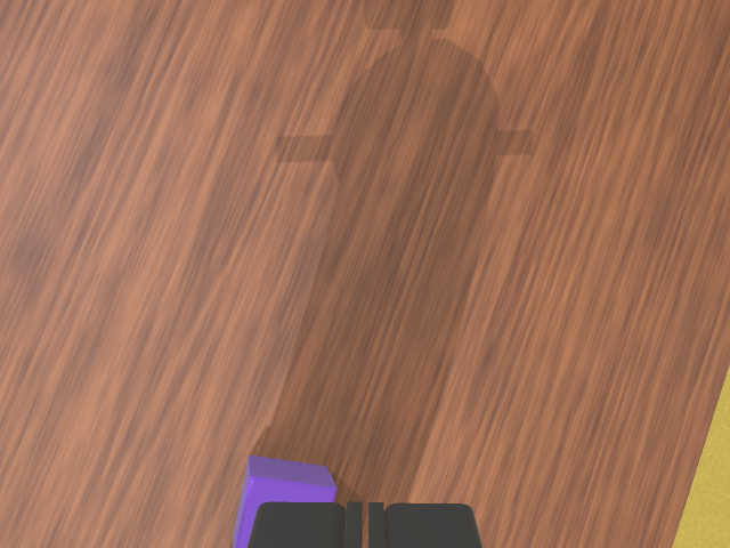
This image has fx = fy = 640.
Question: Does the block located at (278,488) lie beyond 49 cm of the camera? True or false?
Answer: false

Question: Estimate the distance that separates the block located at (278,488) and the surface at (305,79). Use cm. Tell me briefly.
Answer: Straight line: 20.8 cm.

Question: Please report the distance between the lens and the surface at (681,118). Use cm. Tell me briefly.
Answer: Estimated at 38.5 cm.

Question: Based on this photo, what's the distance between the surface at (72,323) and the surface at (175,329), in cm? Tell me briefly.
Answer: About 4.9 cm apart.

